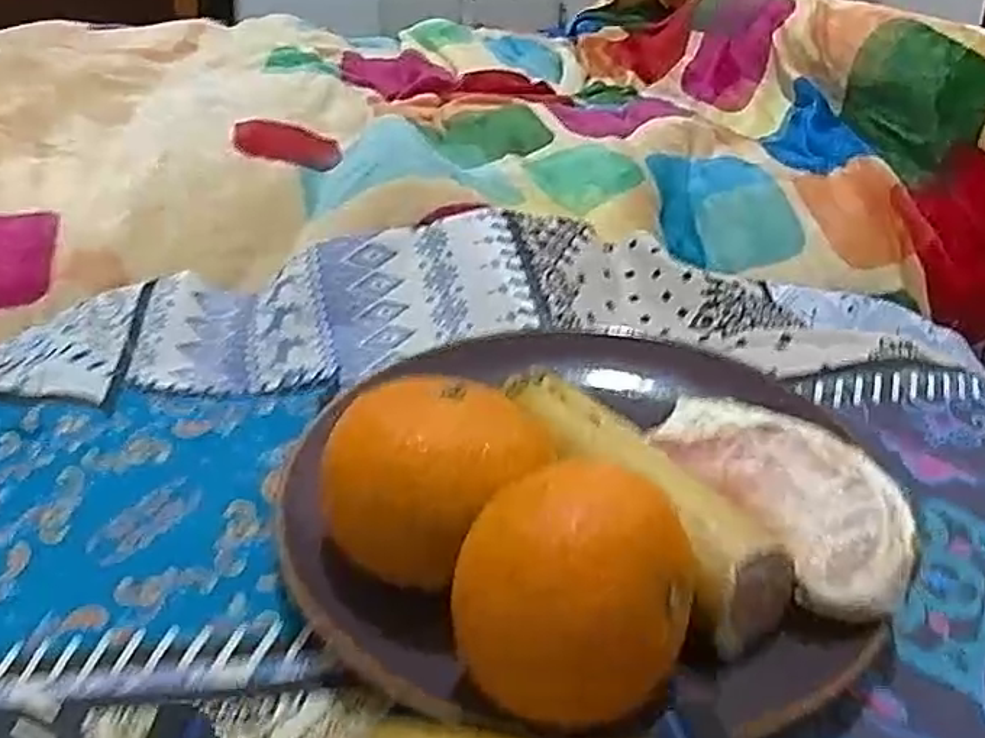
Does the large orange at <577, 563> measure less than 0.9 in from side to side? nope
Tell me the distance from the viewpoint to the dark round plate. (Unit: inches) around 9.4 in
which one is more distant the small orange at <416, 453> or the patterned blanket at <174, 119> the patterned blanket
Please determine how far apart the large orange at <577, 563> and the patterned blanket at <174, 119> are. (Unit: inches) around 23.9 in
